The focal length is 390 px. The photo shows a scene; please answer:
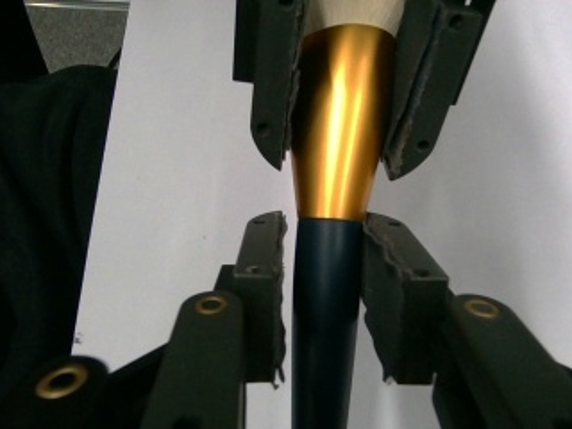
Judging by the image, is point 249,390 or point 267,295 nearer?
point 267,295

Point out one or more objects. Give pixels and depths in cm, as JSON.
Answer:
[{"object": "dark blue handle", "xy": [326, 313], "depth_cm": 7.8}, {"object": "ferrule", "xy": [326, 229], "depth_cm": 8.0}]

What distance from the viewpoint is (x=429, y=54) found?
3.21 inches

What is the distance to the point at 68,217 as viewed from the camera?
0.23m

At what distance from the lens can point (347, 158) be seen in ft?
0.26

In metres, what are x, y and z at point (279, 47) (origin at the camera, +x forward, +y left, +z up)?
(0.077, 0.001, 0.033)

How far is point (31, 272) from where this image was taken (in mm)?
220

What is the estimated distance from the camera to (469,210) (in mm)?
169

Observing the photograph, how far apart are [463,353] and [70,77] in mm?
315

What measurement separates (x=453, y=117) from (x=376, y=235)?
0.446 ft

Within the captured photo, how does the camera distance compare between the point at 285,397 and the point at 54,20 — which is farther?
the point at 54,20

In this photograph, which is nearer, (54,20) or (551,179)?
(551,179)

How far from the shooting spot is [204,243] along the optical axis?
157 mm

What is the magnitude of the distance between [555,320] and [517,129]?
9.0 centimetres

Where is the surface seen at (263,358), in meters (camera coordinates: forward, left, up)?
(0.065, 0.004, -0.024)

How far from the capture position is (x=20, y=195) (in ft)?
0.76

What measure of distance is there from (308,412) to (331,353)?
0.01 meters

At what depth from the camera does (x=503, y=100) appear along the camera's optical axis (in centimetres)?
19.3
